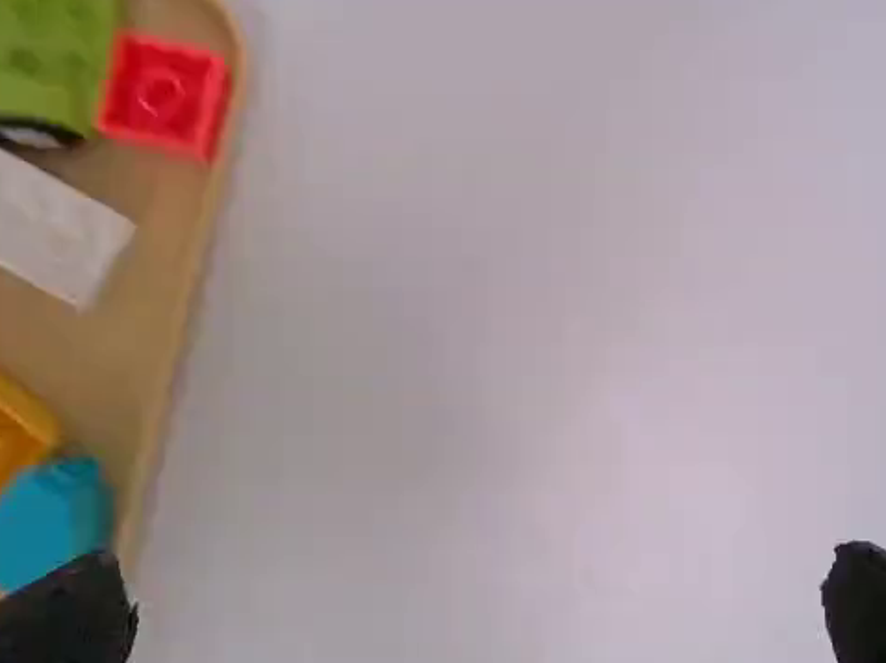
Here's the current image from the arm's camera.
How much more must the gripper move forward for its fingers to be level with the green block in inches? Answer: 6.5 inches
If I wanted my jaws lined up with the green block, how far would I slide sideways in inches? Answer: left: 5.4 inches
